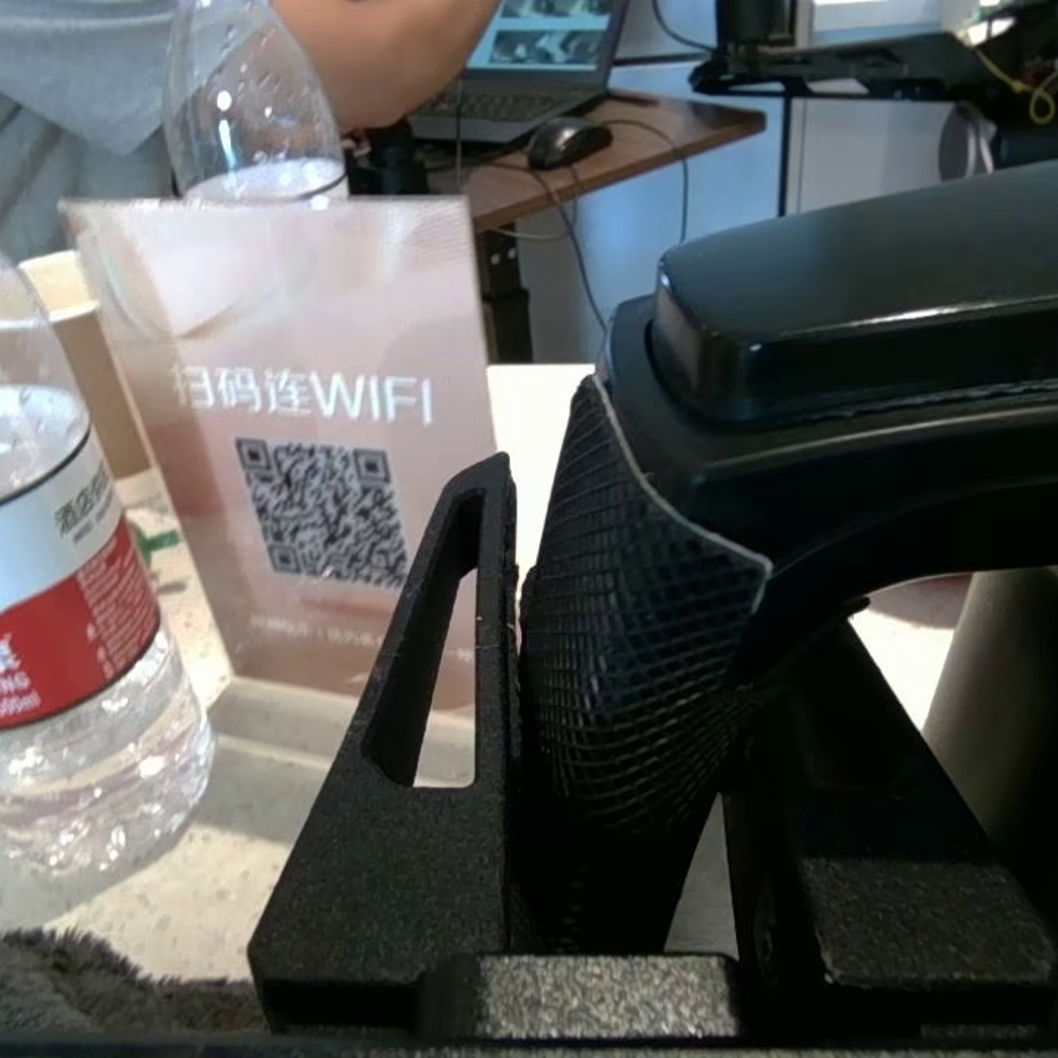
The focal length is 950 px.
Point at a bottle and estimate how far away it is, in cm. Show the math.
Location: (256, 144)
Opposite edges: (166, 100), (326, 100)
Apparent size = 326 - 166 = 160 px
Actual size ~ 5.8 cm
Depth = focal length * actual size / apparent size = 950 * 5.8 / 160 = 34.4 cm
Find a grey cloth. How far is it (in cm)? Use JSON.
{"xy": [13, 83], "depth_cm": 59.2}
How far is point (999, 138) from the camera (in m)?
1.14
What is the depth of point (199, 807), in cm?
27.6
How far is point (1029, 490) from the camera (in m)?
0.07
